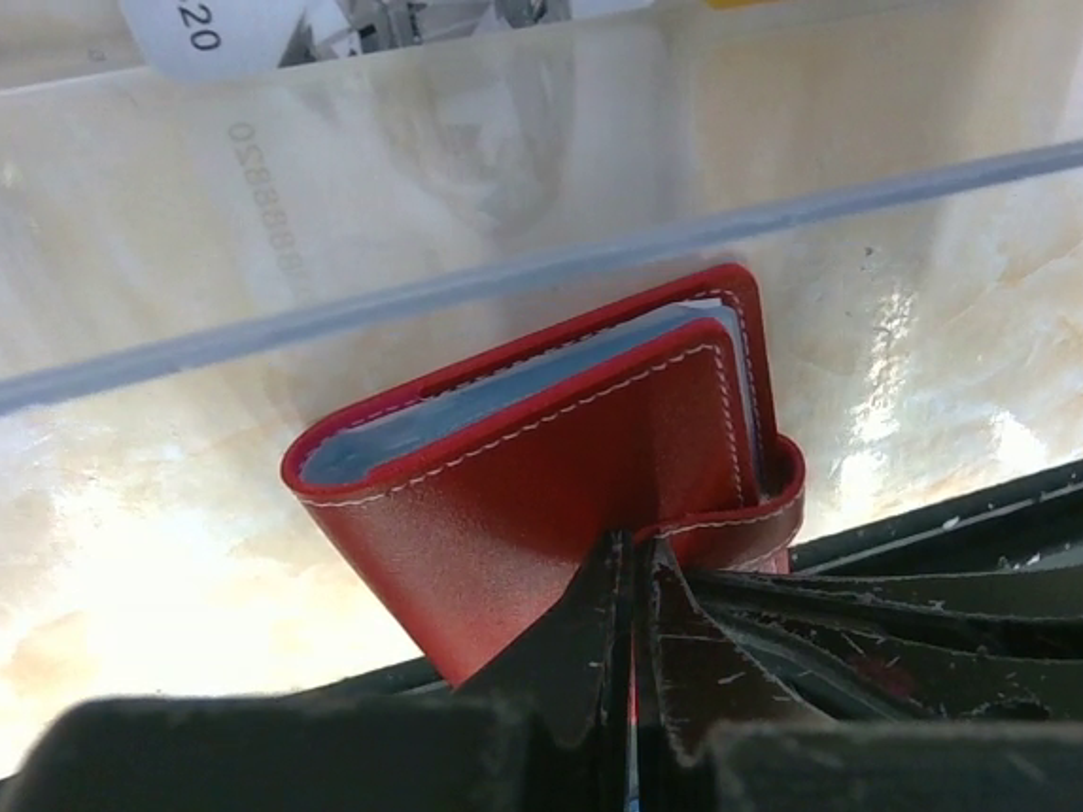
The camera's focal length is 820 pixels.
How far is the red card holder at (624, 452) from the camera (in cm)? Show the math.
Actual span ≈ 7.8 cm
Opposite edges: (348, 560), (772, 408)
Span in pixels = √((772 − 348)² + (560 − 408)²) = 450 px
Distance = focal length × actual span / span in pixels = 820 × 7.8 / 450 = 14.2 cm
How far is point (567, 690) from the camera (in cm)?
7.9
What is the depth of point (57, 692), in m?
0.149
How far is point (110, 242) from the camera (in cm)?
10.2
